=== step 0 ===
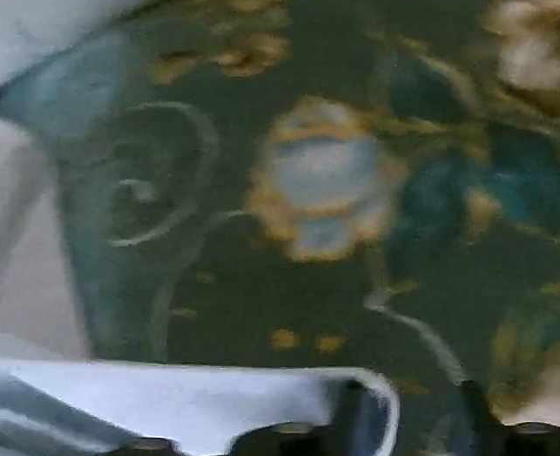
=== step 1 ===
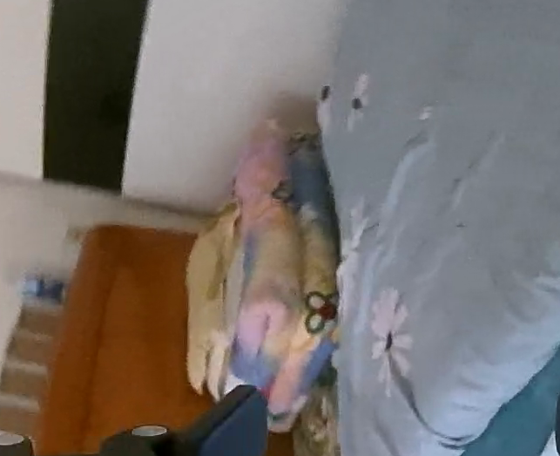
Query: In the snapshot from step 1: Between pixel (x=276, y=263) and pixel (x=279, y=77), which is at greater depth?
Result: pixel (x=279, y=77)
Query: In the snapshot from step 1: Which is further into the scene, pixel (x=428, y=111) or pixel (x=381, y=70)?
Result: pixel (x=381, y=70)
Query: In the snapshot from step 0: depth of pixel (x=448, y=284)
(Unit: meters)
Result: 0.237 meters
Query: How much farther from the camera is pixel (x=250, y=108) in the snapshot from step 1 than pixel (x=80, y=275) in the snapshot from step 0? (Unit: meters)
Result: 1.633 meters
